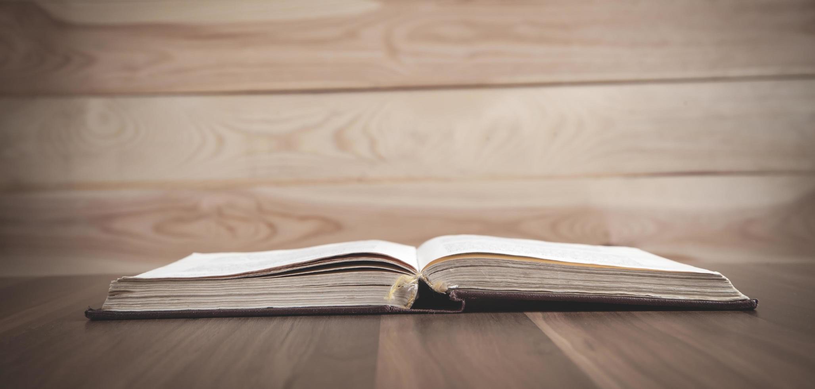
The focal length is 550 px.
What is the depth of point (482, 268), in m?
0.239
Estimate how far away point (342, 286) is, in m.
0.241
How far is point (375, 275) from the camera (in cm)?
24.0
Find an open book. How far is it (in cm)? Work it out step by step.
Location: (413, 269)
Opposite edges: (85, 313), (756, 303)
Span in pixels = √((756 - 85)² + (313 - 303)²) = 671 px
Real span ≈ 29.5 cm
Depth = focal length · real span / span in pixels = 550 · 29.5 / 671 = 24.2 cm
